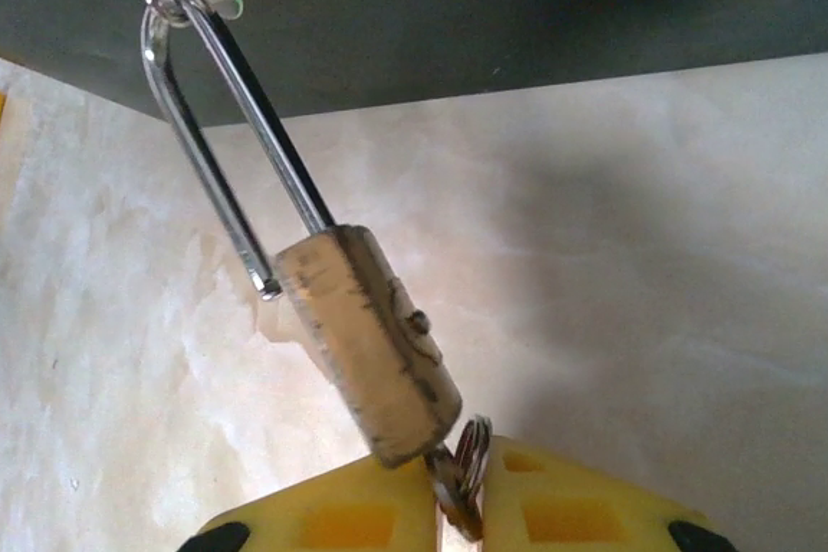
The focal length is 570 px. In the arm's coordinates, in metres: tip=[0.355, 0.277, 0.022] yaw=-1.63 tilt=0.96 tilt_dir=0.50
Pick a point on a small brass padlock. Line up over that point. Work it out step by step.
Small brass padlock: at (371, 347)
Where the gripper would land: (493, 461)
Gap right in the image ≈ 0.016 m, after correcting for the viewing angle (in raw pixels, the point is left of the landing spot)
Gap up in the image ≈ 0.013 m
Image right, in the arm's axes = (cos(yaw), sin(yaw)) = (cos(-1.63), sin(-1.63)) = (-0.059, -0.998)
Image up, in the arm's axes = (-sin(yaw), cos(yaw)) = (0.998, -0.059)
Move = gap right · image right + gap up · image up = 0.016 · (-0.059, -0.998) + 0.013 · (0.998, -0.059) = (0.012, -0.017) m
Goal = tip + move = (0.355, 0.277) + (0.012, -0.017) = (0.367, 0.260) m
Length of the move = √(0.012² + (-0.017)²) = 0.021 m
Lined up already (within 0.02 m)? 0.021 ≥ 0.02, so no
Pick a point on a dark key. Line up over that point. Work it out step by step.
Dark key: at (456, 482)
Where the gripper would land: (493, 461)
Gap right in the image ≈ 0.010 m, after correcting for the viewing angle (in raw pixels, the point is left of the landing spot)
Gap up in the image ≈ -0.002 m
Image right, in the arm's axes = (cos(yaw), sin(yaw)) = (cos(-1.63), sin(-1.63)) = (-0.059, -0.998)
Image up, in the arm's axes = (-sin(yaw), cos(yaw)) = (0.998, -0.059)
Move = gap right · image right + gap up · image up = 0.010 · (-0.059, -0.998) + (-0.002) · (0.998, -0.059) = (-0.003, -0.010) m
Goal = tip + move = (0.355, 0.277) + (-0.003, -0.010) = (0.352, 0.267) m
Length of the move = √((-0.003)² + (-0.010)²) = 0.010 m
Lined up already (within 0.02 m)? 0.010 < 0.02, so yes
